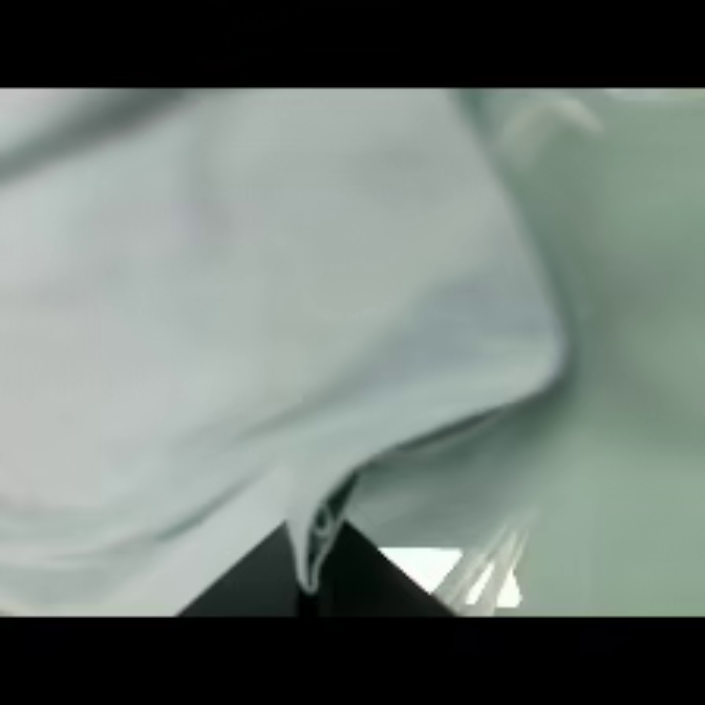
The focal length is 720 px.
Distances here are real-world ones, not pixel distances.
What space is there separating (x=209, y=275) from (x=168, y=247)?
1.7 centimetres

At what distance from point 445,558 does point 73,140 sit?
0.566 feet

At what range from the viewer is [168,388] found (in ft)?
0.841

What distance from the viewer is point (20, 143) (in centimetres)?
23.7

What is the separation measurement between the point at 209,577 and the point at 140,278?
0.119 metres

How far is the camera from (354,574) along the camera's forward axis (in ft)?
0.493

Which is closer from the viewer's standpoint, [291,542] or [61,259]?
[291,542]

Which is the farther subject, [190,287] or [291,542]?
[190,287]

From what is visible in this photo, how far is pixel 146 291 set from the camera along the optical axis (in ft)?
0.798

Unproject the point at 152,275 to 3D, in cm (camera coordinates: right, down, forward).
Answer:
(-5.1, -3.9, 23.9)

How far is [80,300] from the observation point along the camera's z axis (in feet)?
0.860

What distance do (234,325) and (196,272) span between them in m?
0.021

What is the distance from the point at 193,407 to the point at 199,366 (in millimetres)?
17

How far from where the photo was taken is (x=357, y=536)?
0.173m

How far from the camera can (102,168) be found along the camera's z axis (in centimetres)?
22.9

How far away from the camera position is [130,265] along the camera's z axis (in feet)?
0.794

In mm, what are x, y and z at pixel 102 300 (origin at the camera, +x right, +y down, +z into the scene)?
(-72, -32, 256)

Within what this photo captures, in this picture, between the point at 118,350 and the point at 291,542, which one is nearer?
the point at 291,542

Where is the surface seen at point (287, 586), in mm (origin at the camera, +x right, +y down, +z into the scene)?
(-4, 39, 144)

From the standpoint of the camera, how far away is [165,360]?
0.252m

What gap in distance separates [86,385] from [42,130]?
9.4 centimetres
